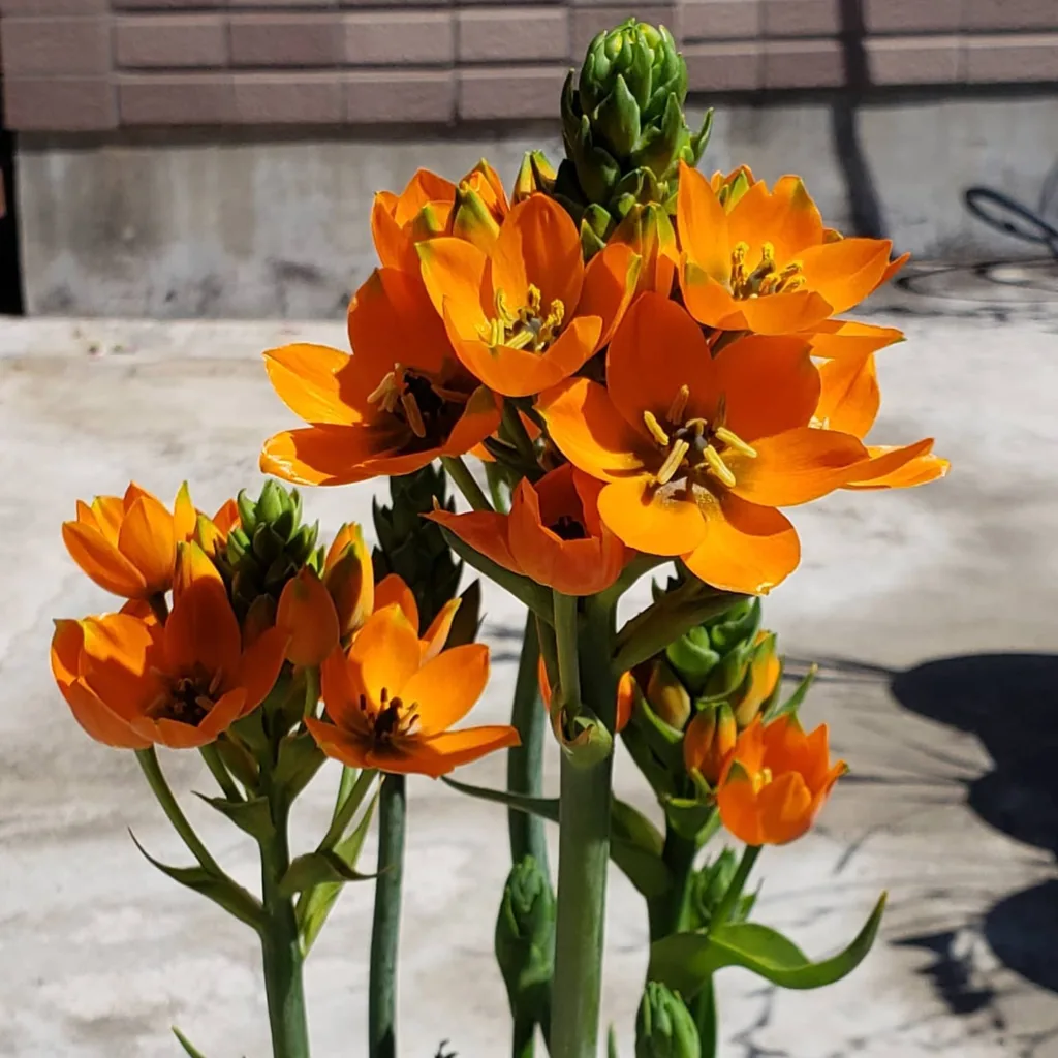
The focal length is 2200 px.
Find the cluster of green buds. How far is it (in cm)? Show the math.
Pixel: (623, 130)
Endpoints: (589, 255), (651, 27)
Apparent size = sqrt((651 - 589)**2 + (255 - 27)**2) = 236 px
Actual size ~ 3.9 cm
Depth = focal length * actual size / apparent size = 2200 * 3.9 / 236 = 36.4 cm
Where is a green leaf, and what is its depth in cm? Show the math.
Pixel: (753, 957)
Endpoints: (650, 963), (870, 948)
Apparent size = sqrt((870 - 650)**2 + (963 - 948)**2) = 221 px
Actual size ~ 4.3 cm
Depth = focal length * actual size / apparent size = 2200 * 4.3 / 221 = 42.8 cm
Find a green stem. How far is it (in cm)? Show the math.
Pixel: (528, 752)
Endpoints: (530, 613), (545, 875)
Apparent size = sqrt((545 - 530)**2 + (875 - 613)**2) = 262 px
Actual size ~ 5.5 cm
Depth = focal length * actual size / apparent size = 2200 * 5.5 / 262 = 46.2 cm
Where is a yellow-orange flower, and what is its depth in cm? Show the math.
Pixel: (703, 445)
Endpoints: (608, 372), (798, 543)
Apparent size = sqrt((798 - 608)**2 + (543 - 372)**2) = 256 px
Actual size ~ 4.1 cm
Depth = focal length * actual size / apparent size = 2200 * 4.1 / 256 = 35.2 cm
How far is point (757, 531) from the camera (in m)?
0.348
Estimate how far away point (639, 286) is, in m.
0.352
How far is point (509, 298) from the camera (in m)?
0.359
